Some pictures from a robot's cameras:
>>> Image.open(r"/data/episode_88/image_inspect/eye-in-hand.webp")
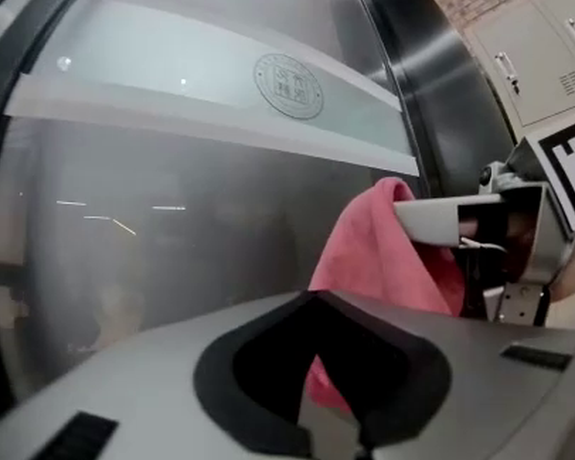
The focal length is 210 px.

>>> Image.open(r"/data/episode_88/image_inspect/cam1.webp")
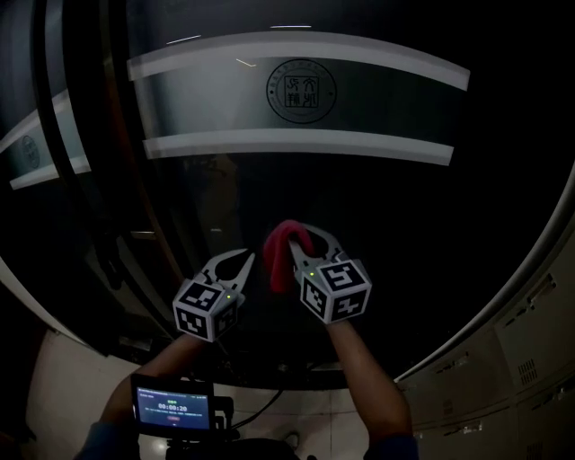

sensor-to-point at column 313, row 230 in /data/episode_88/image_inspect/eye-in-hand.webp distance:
29 cm.
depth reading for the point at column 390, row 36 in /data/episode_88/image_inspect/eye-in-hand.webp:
50 cm.
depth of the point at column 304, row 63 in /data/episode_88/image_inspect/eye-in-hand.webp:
31 cm.
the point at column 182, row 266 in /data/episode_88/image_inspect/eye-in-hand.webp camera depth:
20 cm.
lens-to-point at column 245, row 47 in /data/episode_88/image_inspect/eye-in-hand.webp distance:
25 cm.
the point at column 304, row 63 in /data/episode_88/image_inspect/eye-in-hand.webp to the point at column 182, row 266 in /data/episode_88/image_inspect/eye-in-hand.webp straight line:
38 cm.
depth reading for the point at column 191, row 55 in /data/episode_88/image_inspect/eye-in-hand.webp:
21 cm.
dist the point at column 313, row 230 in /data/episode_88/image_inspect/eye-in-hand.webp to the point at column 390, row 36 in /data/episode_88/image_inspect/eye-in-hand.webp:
77 cm.
